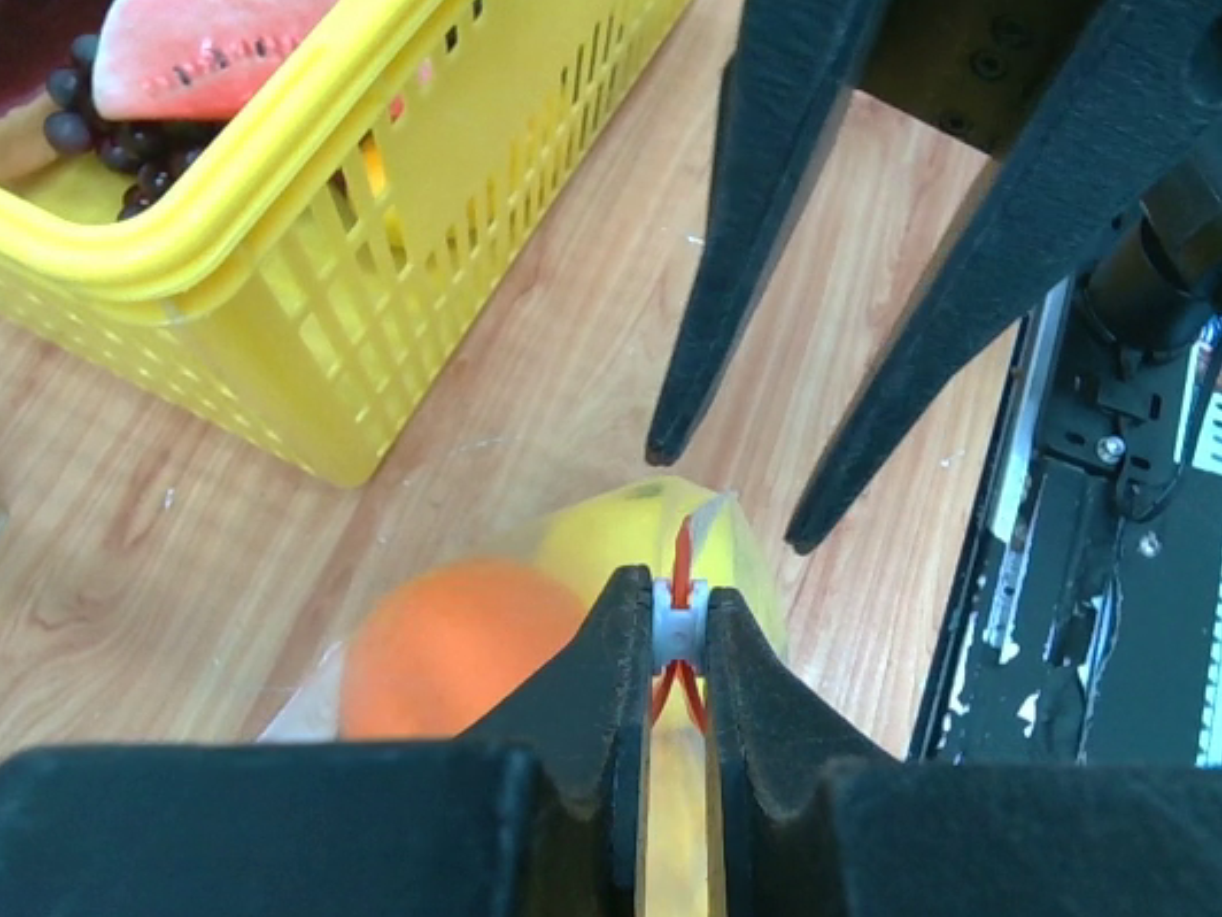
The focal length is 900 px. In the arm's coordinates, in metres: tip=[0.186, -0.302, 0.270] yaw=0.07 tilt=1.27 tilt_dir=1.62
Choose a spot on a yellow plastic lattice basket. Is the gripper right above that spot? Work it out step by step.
Yellow plastic lattice basket: at (265, 302)
Going straight down, the gripper lands at: (639, 753)
Error right in the picture ≈ -0.109 m
Error up in the picture ≈ 0.093 m
Picture right, in the arm's axes = (cos(yaw), sin(yaw)) = (cos(0.07), sin(0.07)) = (0.998, 0.070)
Picture up, in the arm's axes = (-sin(yaw), cos(yaw)) = (-0.070, 0.998)
Move = error right × picture right + error up × picture up = -0.109 × (0.998, 0.070) + 0.093 × (-0.070, 0.998) = (-0.115, 0.085) m
New position = tip + move = (0.186, -0.302) + (-0.115, 0.085) = (0.071, -0.217) m
Distance to move = √((-0.115)² + 0.085²) = 0.143 m
Lined up (within 0.02 m)? 0.143 ≥ 0.02, so no
